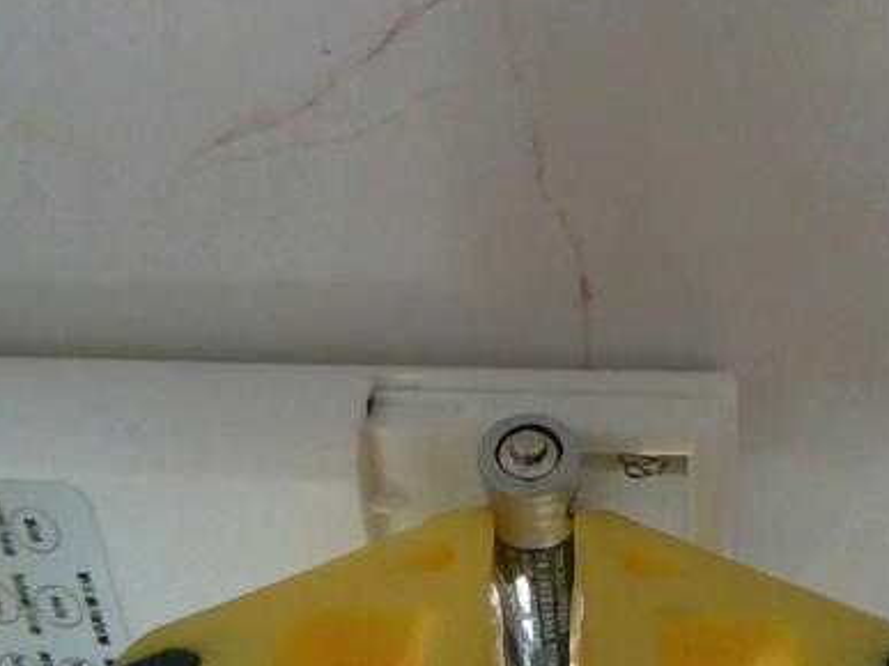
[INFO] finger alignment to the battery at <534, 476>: left: 0 centimeters; up: 1 centimeter
